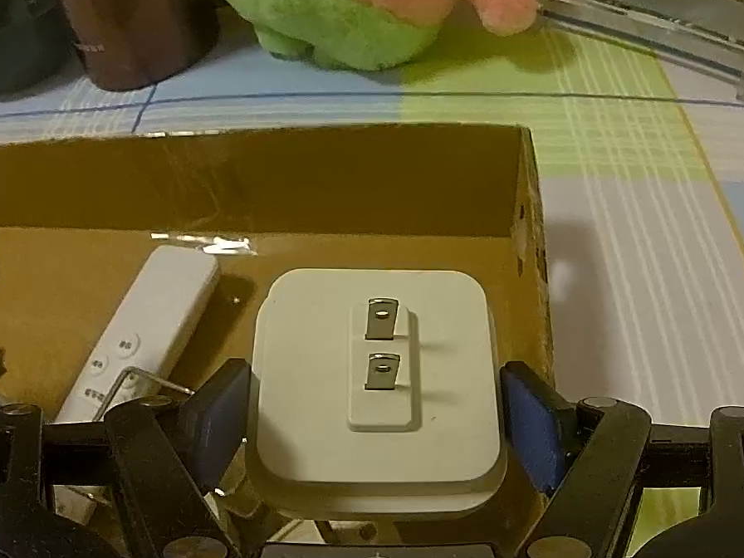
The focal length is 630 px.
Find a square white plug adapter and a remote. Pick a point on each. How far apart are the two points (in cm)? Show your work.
Square white plug adapter: pixel (375, 416), depth: about 11.4 cm
Remote: pixel (149, 330), depth: about 23.9 cm
Gap across the image: about 9.2 cm
Depth gap = 23.9 - 11.4 = 12.5 cm
Straight-line distance = sqrt(gap across the image^2 + depth gap^2) = sqrt(9.2^2 + 12.5^2) = 15.5 cm
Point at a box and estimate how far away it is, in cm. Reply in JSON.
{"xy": [70, 217], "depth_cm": 30.4}
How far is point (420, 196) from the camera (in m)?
0.270
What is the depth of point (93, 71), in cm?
40.9
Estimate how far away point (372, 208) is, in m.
0.278
